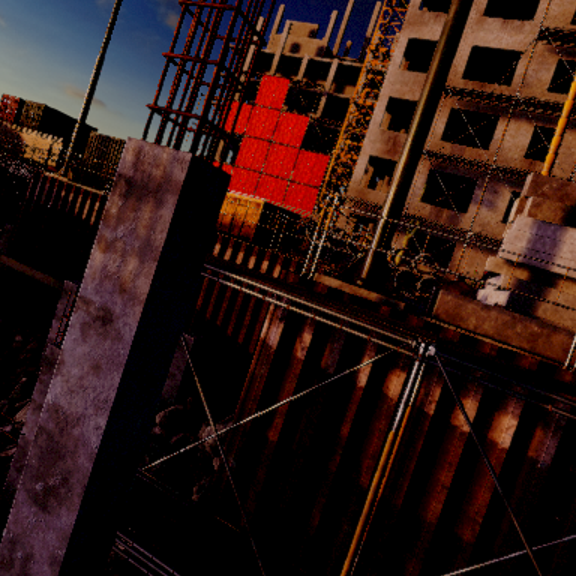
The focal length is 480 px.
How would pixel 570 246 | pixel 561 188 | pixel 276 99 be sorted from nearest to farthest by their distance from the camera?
pixel 570 246
pixel 561 188
pixel 276 99

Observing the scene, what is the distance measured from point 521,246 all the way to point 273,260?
28.4 ft

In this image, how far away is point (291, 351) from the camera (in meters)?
7.83

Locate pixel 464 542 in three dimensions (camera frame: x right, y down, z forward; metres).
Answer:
(2.34, 3.38, 6.77)

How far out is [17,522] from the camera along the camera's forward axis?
3.71m

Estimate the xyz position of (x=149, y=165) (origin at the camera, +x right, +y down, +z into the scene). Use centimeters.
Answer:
(-101, -89, 340)

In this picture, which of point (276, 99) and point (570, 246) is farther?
point (276, 99)

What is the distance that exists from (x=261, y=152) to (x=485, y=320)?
53.7 m

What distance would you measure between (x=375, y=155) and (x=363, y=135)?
27104 mm

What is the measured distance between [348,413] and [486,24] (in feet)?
100

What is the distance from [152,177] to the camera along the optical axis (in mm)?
3383

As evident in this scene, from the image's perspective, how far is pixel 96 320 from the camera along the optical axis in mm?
3511

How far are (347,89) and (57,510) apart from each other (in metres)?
64.5

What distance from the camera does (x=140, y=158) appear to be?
11.2 feet

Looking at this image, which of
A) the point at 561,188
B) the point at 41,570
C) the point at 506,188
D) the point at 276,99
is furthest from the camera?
the point at 276,99

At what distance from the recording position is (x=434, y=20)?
30230 mm

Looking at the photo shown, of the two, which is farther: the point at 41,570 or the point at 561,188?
the point at 561,188

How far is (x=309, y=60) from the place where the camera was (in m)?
59.7

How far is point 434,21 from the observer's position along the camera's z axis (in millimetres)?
30236

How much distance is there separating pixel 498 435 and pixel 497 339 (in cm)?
180

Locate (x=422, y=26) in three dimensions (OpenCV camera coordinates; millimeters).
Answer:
(8644, -17004, 30482)

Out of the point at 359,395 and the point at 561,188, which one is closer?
the point at 359,395

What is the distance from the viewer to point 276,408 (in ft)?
25.7
